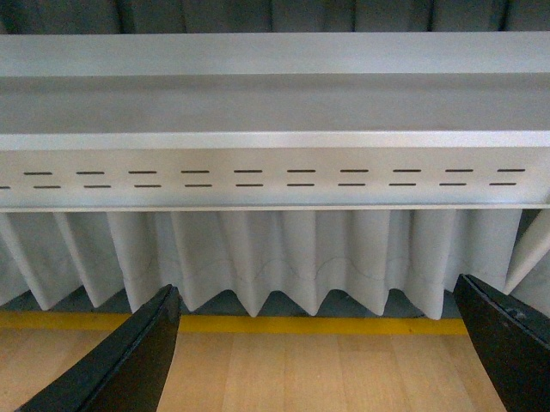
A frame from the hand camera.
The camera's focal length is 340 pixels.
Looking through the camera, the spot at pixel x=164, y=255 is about 0.754 metres away.
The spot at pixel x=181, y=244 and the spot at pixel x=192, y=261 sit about 0.055 metres from each other.
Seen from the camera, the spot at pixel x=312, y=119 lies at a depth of 0.465 metres.
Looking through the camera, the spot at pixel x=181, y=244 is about 0.694 metres away.
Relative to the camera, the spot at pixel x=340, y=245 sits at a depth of 0.724 metres.
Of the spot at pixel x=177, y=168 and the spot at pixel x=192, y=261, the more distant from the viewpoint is the spot at pixel x=192, y=261.
